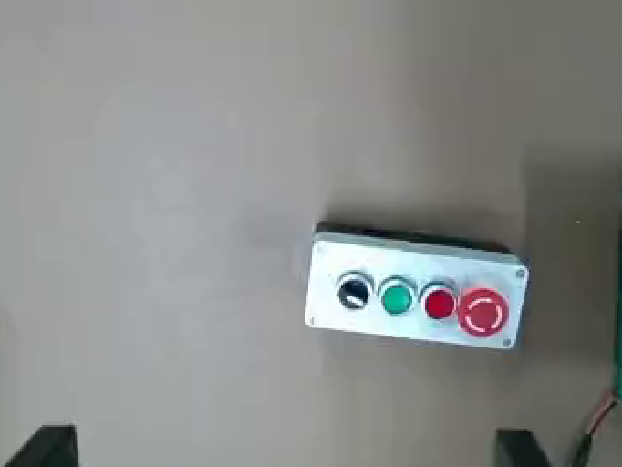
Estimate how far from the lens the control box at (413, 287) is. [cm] 55.4 cm.
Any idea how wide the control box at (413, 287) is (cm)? 8.0 cm.
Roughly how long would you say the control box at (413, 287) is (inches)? 6.6 in.
